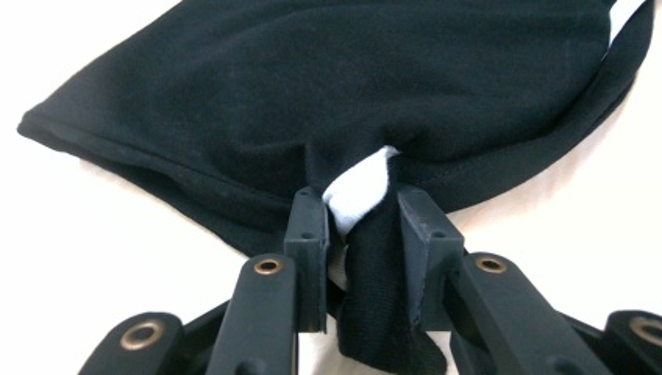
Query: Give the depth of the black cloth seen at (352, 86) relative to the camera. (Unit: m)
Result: 0.159 m
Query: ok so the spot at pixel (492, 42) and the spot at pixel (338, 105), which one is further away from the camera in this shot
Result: The spot at pixel (492, 42)
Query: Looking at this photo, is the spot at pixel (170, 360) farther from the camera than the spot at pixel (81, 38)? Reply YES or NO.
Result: NO
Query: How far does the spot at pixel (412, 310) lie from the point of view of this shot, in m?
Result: 0.085 m
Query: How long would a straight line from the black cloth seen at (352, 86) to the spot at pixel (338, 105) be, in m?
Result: 0.016 m
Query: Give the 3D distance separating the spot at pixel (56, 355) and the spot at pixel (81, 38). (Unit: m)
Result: 0.178 m
